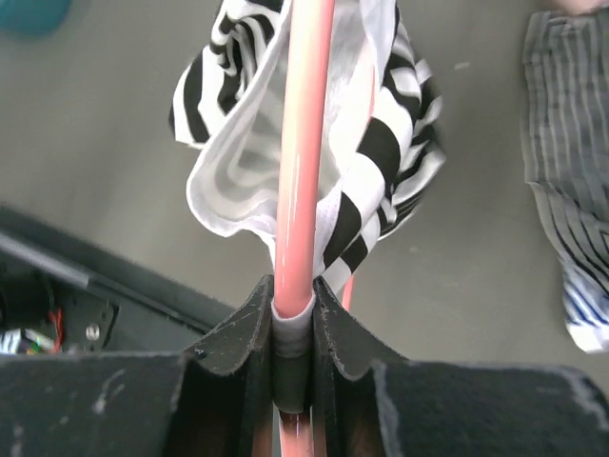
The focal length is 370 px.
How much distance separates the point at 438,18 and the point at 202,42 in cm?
24.2

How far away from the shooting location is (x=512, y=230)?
340 millimetres

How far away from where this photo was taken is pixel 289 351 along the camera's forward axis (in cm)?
10.8

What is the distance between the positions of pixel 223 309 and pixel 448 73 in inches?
12.81

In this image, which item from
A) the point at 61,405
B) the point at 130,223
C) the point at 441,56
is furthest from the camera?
the point at 130,223

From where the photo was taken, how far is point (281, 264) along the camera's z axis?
4.18 inches

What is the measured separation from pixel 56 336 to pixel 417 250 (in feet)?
1.328

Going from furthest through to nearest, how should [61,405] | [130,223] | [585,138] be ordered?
[130,223], [585,138], [61,405]

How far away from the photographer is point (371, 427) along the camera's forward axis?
39 mm

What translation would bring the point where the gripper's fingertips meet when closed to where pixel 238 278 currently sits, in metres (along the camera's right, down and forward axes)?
(-0.065, 0.029, 0.240)

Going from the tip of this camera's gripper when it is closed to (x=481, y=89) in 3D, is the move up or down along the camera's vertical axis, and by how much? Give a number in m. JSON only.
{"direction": "up", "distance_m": 0.153}

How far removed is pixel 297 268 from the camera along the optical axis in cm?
10.5

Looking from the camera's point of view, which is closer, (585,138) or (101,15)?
(585,138)

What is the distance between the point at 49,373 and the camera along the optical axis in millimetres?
32

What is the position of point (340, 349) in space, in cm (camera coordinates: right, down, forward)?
(0.7, 2.5, 7.7)

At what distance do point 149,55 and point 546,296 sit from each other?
1.548 ft

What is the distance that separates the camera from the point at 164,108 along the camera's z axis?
40.5 centimetres

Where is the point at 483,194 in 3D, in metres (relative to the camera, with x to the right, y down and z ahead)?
(0.167, -0.034, 0.345)

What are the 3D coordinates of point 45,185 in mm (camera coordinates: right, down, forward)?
(-305, -55, 434)

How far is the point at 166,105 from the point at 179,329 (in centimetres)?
24.4

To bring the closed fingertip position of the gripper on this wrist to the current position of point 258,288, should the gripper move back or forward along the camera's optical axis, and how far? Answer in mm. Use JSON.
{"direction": "back", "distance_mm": 24}

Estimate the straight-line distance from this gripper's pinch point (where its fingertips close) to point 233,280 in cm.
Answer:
25.3

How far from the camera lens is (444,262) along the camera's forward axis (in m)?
0.351

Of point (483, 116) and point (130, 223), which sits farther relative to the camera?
point (130, 223)

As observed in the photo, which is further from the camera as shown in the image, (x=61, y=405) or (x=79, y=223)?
(x=79, y=223)

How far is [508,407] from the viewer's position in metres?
0.031

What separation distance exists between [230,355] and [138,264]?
1.239 feet
